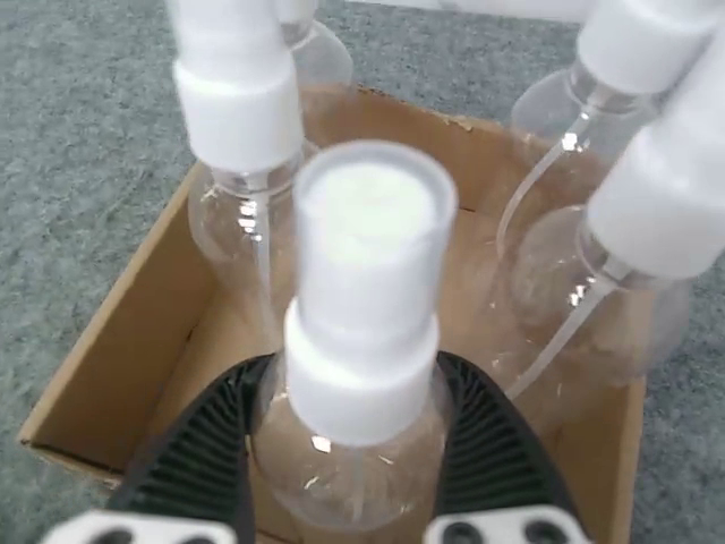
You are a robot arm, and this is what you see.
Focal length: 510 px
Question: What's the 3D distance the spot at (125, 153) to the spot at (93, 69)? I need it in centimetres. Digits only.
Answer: 7.5

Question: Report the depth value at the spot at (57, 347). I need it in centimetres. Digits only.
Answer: 21.5

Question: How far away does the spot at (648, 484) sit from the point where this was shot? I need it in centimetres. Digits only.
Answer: 18.1

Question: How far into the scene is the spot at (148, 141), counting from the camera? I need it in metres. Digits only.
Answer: 0.274

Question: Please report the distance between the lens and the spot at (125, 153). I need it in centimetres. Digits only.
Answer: 27.0

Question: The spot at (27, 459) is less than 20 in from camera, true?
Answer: yes

